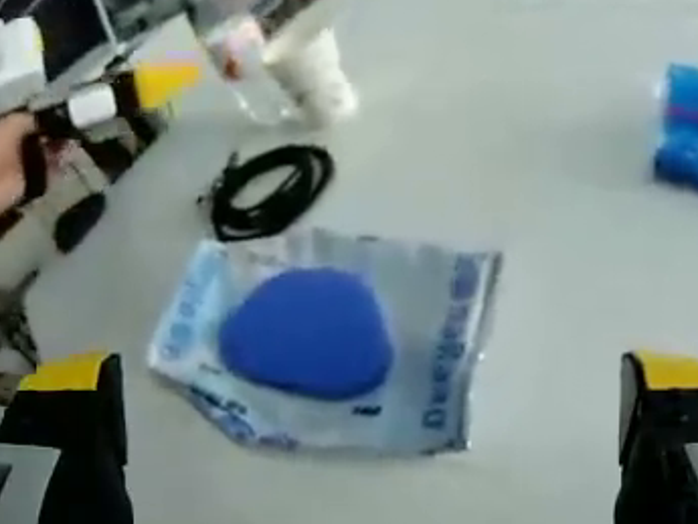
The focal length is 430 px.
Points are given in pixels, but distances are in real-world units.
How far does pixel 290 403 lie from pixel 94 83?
0.26 metres

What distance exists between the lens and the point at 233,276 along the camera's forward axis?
285 millimetres

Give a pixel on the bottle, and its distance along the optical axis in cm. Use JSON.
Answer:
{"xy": [217, 35], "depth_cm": 35.6}

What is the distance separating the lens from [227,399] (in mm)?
228

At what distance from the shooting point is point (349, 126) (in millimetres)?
364

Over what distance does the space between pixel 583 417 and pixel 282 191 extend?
0.836ft

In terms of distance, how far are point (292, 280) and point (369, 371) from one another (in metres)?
0.08

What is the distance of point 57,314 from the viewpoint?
39.6 centimetres

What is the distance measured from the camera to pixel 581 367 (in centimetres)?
16.3

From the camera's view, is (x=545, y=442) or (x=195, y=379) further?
(x=195, y=379)

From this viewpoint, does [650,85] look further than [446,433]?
Yes

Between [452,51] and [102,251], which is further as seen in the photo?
[102,251]

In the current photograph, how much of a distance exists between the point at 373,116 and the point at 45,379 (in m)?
0.33

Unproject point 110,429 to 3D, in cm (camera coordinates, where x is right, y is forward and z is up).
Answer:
(-5.3, 8.2, -4.1)

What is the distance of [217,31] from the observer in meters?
0.35

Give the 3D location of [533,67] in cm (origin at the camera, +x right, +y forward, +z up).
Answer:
(15.1, 30.1, 15.3)

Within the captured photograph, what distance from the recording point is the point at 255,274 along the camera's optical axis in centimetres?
27.8

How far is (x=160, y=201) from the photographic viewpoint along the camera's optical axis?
440 millimetres
